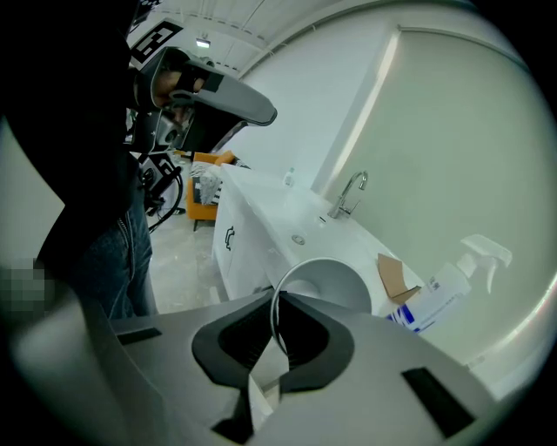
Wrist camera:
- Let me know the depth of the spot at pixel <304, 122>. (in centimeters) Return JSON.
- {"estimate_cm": 86.5}
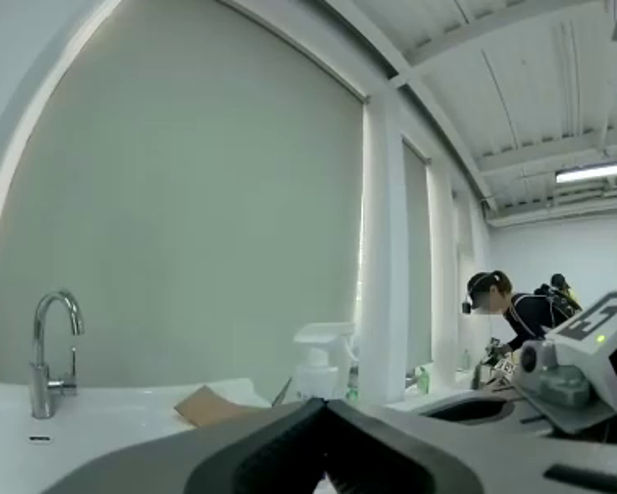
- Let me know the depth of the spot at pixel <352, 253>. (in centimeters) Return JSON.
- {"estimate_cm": 139.9}
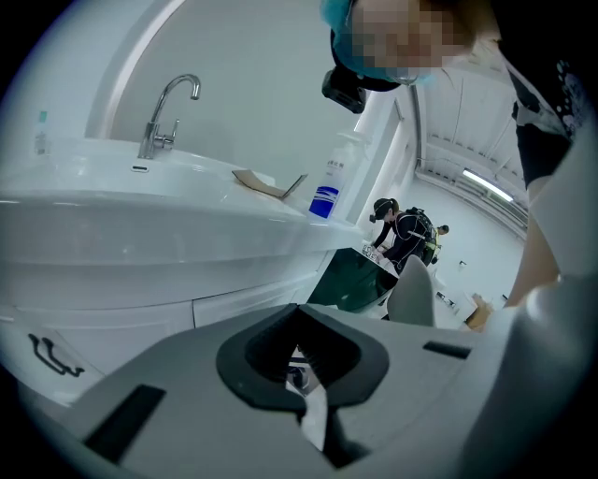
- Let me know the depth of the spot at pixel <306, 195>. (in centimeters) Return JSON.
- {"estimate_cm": 113.4}
